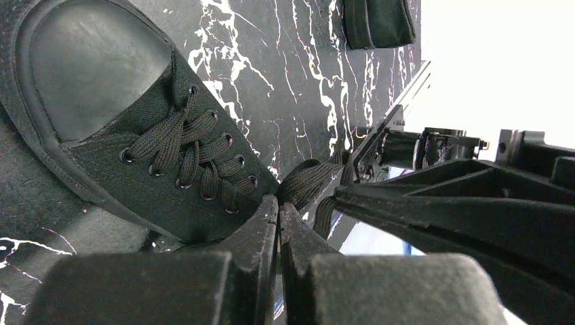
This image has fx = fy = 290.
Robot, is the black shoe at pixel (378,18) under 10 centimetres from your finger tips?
no

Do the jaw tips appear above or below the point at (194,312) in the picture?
above

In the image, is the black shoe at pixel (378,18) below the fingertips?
no

